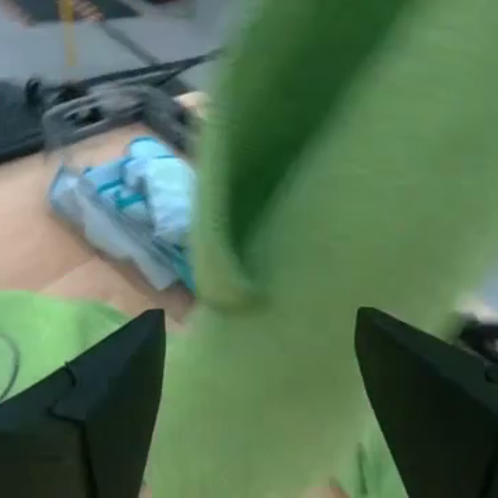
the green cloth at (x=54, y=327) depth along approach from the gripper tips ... 21.8cm
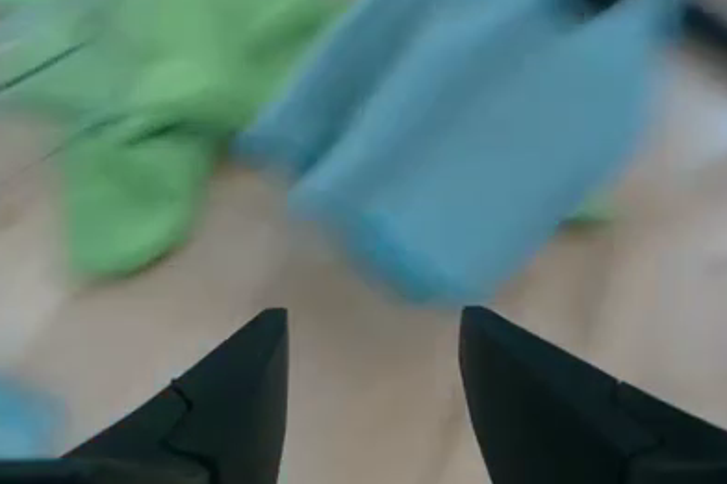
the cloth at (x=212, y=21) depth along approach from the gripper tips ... 26.9cm
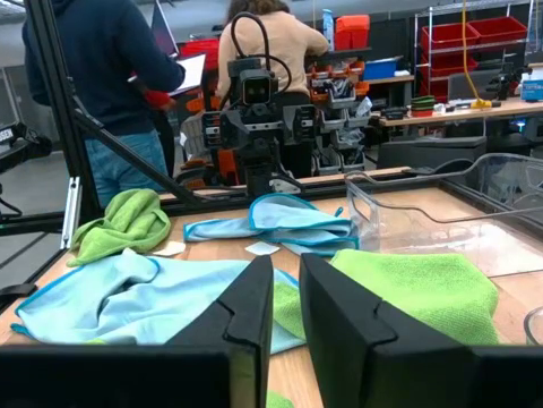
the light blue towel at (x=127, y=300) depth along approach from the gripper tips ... 26.1cm
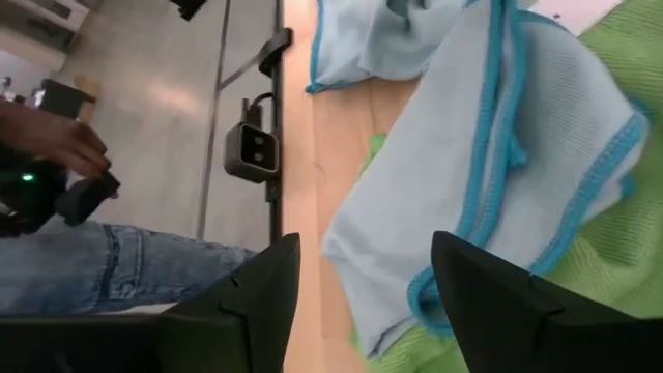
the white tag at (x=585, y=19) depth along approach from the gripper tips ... 10.4cm
